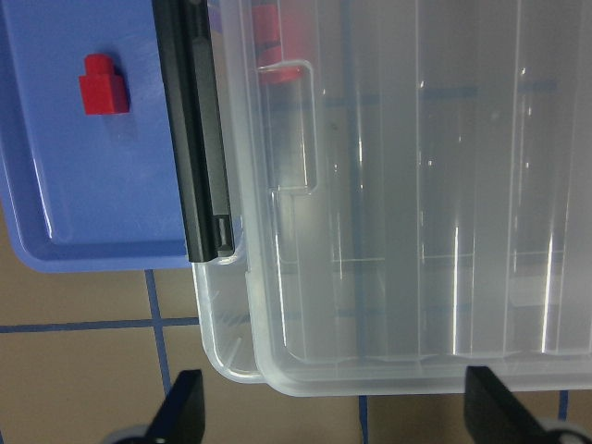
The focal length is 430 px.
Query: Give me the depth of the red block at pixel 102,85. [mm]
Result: 418 mm.
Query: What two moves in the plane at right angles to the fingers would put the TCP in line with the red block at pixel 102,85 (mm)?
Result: Left 206 mm, up 162 mm.
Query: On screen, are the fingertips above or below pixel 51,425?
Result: Above.
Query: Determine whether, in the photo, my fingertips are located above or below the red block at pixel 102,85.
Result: Below.
